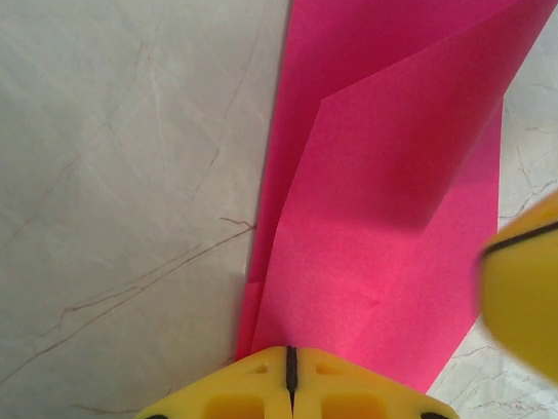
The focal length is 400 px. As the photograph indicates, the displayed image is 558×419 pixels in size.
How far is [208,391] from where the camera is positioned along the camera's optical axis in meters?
0.07

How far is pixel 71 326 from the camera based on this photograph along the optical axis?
0.07 metres

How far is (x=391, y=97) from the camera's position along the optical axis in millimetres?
103

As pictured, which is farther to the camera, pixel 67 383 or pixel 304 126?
pixel 304 126

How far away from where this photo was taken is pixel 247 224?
86 mm

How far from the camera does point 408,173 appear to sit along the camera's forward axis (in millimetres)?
109

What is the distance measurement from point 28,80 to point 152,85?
19mm

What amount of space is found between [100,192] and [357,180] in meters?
0.06

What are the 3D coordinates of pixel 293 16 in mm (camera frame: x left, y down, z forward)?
(-3, -41, 87)

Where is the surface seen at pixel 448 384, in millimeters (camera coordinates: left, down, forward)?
(-60, 62, 139)

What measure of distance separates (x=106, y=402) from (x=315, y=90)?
0.248ft

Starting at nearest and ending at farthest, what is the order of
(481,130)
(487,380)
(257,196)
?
(257,196), (481,130), (487,380)

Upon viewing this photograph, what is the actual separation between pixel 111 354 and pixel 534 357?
0.230ft

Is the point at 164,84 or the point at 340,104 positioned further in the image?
the point at 340,104

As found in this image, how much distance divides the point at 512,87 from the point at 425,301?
8.7 cm

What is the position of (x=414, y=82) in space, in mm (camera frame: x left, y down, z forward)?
(-37, -34, 108)

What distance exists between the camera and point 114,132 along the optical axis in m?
0.07

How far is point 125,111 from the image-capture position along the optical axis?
0.07 meters

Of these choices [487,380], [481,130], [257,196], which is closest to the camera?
[257,196]

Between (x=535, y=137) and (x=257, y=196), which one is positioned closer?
(x=257, y=196)

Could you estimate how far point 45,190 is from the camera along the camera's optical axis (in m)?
0.06

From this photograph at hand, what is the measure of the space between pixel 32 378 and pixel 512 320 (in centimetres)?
7.7

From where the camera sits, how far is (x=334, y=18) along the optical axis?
0.304 ft
